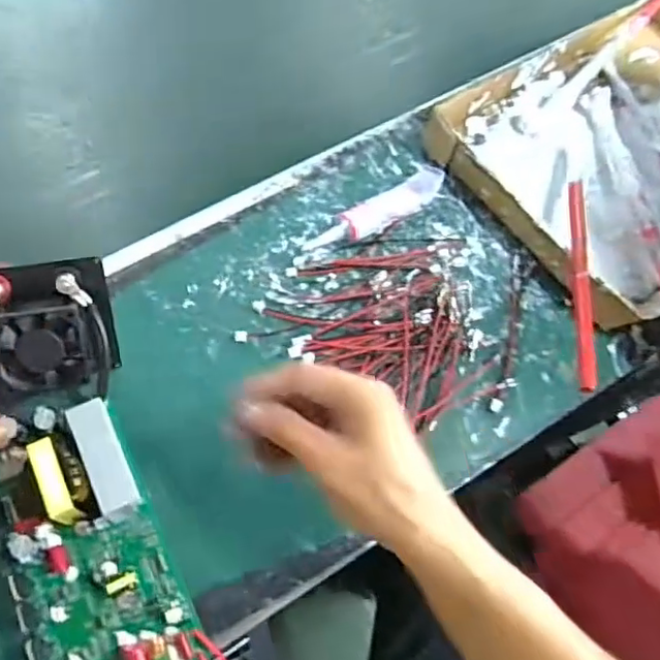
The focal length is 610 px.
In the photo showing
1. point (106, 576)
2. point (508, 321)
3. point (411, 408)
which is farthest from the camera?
point (508, 321)

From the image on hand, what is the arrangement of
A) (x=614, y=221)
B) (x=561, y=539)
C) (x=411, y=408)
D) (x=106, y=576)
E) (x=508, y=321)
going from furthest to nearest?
(x=561, y=539) > (x=614, y=221) > (x=508, y=321) > (x=411, y=408) > (x=106, y=576)

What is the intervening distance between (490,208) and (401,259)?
0.311 feet

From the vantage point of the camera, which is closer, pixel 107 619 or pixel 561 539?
pixel 107 619

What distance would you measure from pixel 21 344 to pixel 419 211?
34.2 cm

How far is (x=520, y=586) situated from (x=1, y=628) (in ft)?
1.013

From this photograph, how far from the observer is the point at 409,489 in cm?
32.2

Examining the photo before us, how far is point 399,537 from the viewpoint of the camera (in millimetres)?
325

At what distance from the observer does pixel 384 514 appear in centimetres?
32.2

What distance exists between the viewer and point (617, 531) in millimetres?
970

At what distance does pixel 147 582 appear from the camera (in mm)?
381

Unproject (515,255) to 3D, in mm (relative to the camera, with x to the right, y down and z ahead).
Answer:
(148, -63, 540)

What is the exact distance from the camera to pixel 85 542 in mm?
381

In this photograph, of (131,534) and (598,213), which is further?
(598,213)

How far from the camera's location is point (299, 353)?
1.489ft

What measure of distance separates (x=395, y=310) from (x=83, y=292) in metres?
0.239

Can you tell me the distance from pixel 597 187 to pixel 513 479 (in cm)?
72.4

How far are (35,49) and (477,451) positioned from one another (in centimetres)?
93.3

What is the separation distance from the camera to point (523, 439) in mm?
474

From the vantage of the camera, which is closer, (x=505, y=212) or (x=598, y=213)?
(x=505, y=212)

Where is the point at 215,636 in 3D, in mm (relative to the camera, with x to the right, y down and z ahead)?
(-75, 193, 382)

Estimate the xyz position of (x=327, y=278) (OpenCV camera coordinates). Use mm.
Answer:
(-6, -42, 491)

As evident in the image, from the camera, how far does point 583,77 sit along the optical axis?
631mm
